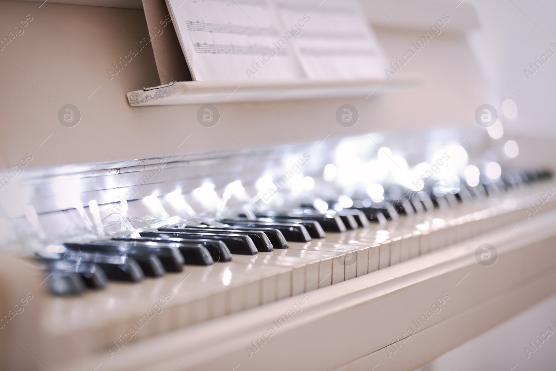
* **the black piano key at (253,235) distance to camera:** 47 centimeters
